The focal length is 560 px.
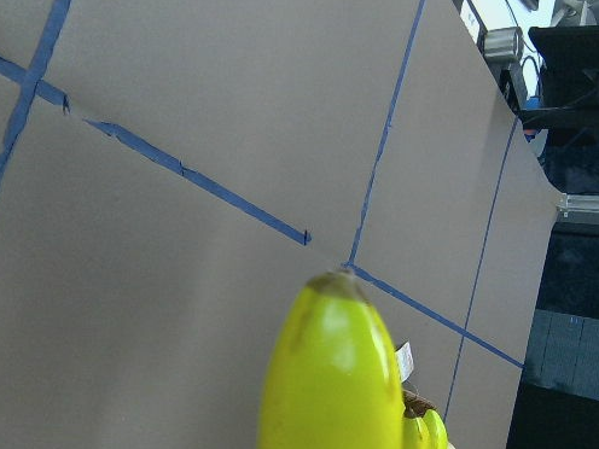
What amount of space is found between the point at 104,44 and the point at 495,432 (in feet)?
3.55

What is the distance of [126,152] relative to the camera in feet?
1.28

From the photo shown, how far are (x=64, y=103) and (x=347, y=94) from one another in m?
0.33

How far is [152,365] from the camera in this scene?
422 mm

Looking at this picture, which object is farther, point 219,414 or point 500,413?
point 500,413

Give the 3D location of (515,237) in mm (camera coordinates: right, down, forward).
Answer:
(420, 25, 1115)

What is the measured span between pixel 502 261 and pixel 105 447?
0.86 metres

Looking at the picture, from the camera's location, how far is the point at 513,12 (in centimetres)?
127.2

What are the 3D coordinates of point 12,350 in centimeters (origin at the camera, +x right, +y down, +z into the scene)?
(-17.6, 7.7, 33.3)

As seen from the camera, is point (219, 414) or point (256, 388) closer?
point (219, 414)

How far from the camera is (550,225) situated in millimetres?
1312

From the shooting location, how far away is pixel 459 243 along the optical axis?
0.89 meters

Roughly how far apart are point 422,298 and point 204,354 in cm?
41.9

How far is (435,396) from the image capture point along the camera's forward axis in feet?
2.87

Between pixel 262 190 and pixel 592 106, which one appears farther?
pixel 592 106

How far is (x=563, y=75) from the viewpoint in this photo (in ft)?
3.68

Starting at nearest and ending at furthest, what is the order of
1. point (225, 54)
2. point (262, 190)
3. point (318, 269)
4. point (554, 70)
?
1. point (225, 54)
2. point (262, 190)
3. point (318, 269)
4. point (554, 70)

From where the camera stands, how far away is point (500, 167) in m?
1.01

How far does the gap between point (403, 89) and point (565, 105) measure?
2.304ft

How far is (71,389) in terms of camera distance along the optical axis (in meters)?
0.37

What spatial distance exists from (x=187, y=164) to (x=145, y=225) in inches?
2.39

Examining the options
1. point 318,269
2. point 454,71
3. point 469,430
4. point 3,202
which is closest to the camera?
point 3,202

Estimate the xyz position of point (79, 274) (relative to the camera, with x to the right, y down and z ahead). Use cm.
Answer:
(-14.6, 3.3, 36.6)
